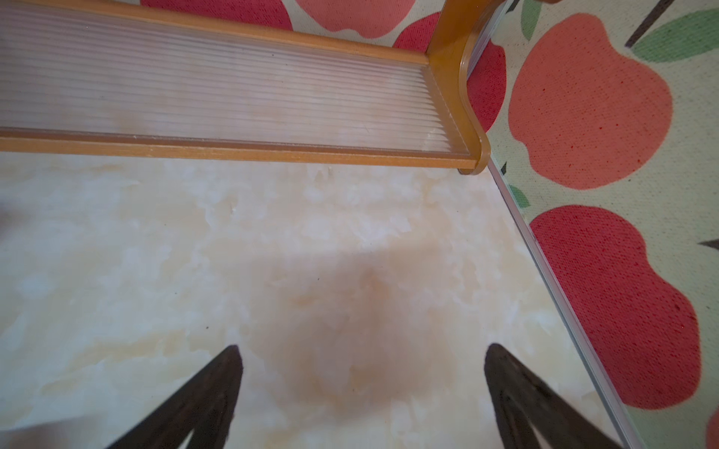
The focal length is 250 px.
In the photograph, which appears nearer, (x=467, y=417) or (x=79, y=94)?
(x=467, y=417)

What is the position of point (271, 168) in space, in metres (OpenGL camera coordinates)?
(-0.081, 0.042, -0.228)

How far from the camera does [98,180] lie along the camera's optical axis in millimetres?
186

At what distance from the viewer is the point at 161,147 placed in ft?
0.64

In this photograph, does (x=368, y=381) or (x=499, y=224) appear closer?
(x=368, y=381)

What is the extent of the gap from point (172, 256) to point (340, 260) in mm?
117

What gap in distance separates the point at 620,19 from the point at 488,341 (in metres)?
0.31

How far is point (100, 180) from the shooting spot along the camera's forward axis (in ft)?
0.61

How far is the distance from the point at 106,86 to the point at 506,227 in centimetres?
40.1

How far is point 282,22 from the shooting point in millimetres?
346

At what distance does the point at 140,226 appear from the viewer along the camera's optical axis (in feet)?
0.58

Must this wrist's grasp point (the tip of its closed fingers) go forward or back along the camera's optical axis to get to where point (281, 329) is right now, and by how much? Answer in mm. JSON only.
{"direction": "forward", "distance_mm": 70}

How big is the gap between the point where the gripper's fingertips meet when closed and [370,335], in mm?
85

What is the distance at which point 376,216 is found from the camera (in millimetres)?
228

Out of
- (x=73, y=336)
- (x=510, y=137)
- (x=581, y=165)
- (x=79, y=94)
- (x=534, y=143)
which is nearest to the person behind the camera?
(x=73, y=336)

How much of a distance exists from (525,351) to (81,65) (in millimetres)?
450

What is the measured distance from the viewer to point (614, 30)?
24.3 centimetres

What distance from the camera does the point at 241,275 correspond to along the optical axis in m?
0.18

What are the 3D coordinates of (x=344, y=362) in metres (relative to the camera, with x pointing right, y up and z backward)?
(-0.010, -0.088, -0.164)

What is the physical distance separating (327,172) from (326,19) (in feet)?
0.82

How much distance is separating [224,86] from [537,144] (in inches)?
14.70

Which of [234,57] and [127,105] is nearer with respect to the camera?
[127,105]

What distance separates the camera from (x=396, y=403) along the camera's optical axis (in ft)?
0.52

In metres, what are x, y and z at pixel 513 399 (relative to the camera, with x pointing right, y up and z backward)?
(0.047, -0.052, -0.077)

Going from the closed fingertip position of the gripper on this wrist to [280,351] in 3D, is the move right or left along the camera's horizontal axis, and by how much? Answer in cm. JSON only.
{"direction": "left", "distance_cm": 5.1}

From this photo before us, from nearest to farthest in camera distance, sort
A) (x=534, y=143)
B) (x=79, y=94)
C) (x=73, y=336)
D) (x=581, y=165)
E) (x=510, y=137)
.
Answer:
(x=73, y=336) → (x=79, y=94) → (x=581, y=165) → (x=534, y=143) → (x=510, y=137)

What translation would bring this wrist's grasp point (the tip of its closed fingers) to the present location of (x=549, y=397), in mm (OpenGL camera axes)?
(49, 6, 28)
